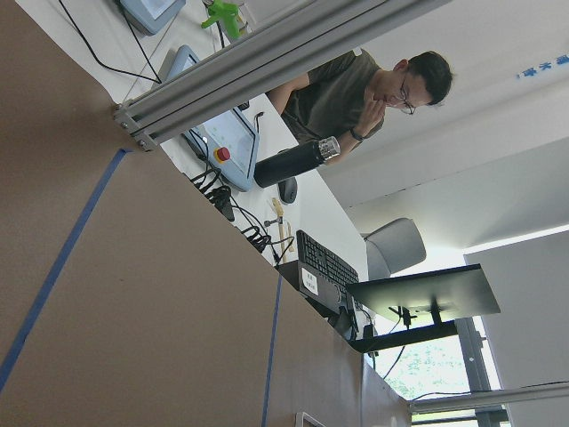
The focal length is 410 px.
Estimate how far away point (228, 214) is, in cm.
89.1
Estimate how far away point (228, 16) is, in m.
1.010
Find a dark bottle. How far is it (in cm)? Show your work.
Location: (300, 159)
Edges: (291, 148), (301, 173)
Span in pixels = sqrt((301 - 291)**2 + (173 - 148)**2) = 27 px
Actual span ~ 6.7 cm
Distance from the camera = focal length * actual span / span in pixels = 410 * 6.7 / 27 = 101.7 cm
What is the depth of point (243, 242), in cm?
73.8
